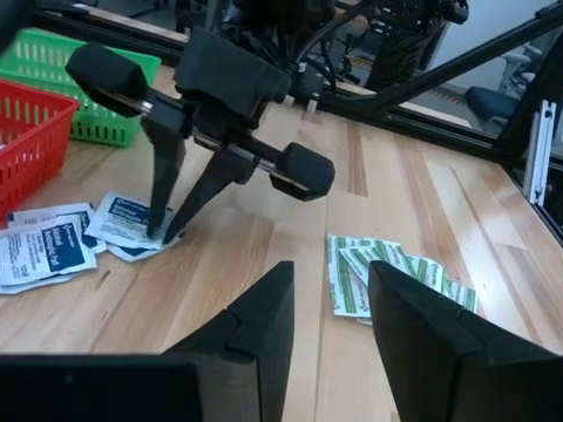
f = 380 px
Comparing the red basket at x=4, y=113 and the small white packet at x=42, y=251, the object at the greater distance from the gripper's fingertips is the red basket.
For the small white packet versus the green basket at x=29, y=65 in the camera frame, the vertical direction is down.
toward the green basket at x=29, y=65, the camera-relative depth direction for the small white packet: farther
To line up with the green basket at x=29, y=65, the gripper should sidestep left.
